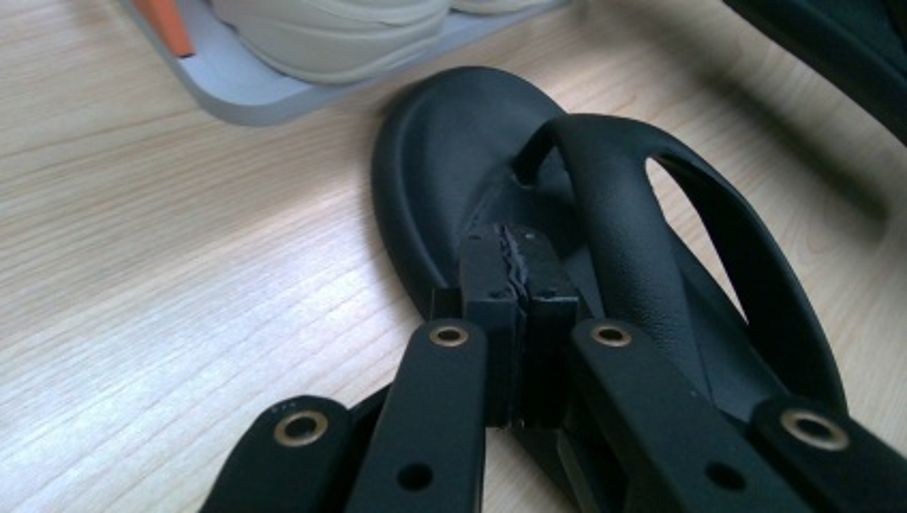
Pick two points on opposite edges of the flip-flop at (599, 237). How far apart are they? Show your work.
Physical span ~ 16.7 cm
Edges: (372, 163), (809, 307)
Apparent span = sqrt((809 - 372)**2 + (307 - 163)**2) = 460 px
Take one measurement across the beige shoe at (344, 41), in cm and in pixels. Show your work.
Physical span ~ 7.2 cm
Edges: (244, 41), (433, 41)
Apparent span = 433 - 244 = 189 px
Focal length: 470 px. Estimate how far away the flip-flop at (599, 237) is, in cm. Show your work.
Distance = focal length * physical span / apparent span = 470 * 16.7 / 460 = 17.1 cm
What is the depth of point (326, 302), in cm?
16.2
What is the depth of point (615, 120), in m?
0.16
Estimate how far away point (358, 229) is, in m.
0.18
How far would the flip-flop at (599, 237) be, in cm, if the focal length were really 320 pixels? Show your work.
Distance = focal length * physical span / apparent span = 320 * 16.7 / 460 = 11.6 cm
